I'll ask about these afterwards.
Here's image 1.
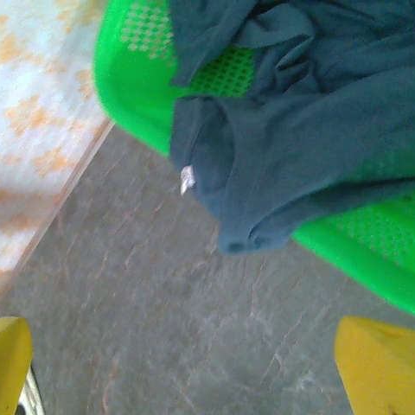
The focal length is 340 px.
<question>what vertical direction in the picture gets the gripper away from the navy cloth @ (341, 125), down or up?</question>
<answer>Down</answer>
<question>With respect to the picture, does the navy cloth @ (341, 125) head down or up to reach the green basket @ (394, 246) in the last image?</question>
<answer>Down</answer>
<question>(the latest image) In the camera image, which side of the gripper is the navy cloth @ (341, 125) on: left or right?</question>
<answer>Right</answer>
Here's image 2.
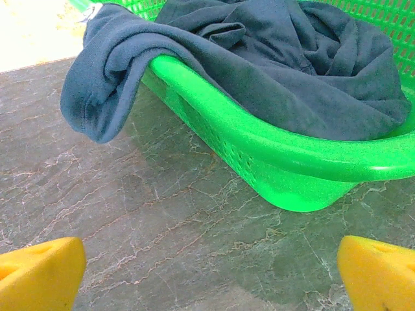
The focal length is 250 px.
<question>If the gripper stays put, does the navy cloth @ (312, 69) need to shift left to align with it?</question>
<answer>Yes</answer>
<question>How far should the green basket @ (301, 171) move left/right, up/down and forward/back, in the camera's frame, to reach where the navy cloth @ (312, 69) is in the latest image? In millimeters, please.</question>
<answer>Right by 65 mm, up by 87 mm, forward by 151 mm</answer>
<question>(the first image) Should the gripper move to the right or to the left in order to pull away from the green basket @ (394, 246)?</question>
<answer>Left</answer>
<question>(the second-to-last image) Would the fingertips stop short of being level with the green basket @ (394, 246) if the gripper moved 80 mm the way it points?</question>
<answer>Yes</answer>
